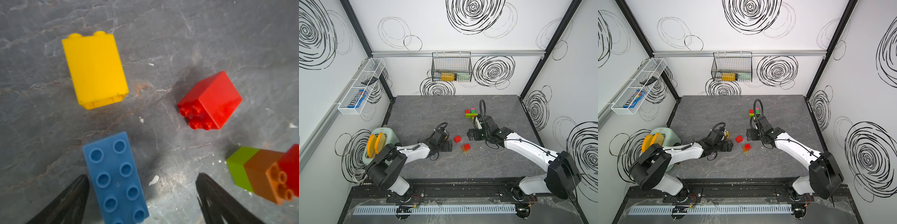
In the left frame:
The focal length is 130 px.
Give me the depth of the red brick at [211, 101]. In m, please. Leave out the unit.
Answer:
0.11
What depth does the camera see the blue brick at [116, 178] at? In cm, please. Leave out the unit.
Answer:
8
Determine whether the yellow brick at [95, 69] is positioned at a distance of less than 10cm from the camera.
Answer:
Yes
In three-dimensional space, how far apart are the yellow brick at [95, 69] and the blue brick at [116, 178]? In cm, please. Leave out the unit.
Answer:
7
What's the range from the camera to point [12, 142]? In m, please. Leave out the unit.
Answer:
0.08
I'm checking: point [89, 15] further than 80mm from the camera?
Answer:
Yes
